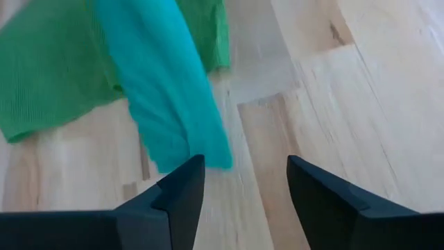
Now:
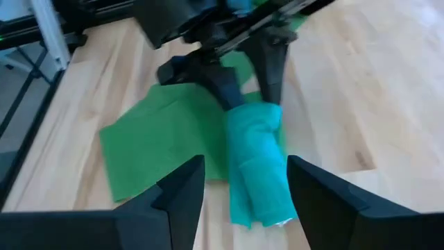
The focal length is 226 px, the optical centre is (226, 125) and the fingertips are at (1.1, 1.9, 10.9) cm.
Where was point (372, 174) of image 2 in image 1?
[349, 53]
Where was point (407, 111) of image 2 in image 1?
out of view
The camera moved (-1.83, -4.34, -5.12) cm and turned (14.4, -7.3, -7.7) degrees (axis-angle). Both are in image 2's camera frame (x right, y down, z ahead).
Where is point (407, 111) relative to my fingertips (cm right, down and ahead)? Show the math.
Match in image 1: out of view, so can't triangulate
Depth by eye ~ 21.4 cm
Right of the camera ~ 17.4 cm
Down from the camera ~ -1.3 cm
From the fingertips = (right, down, depth) - fingertips = (17.4, -1.3, 21.4) - (1.1, 1.9, 10.9) = (16.3, -3.2, 10.5) cm
Between the fingers? no
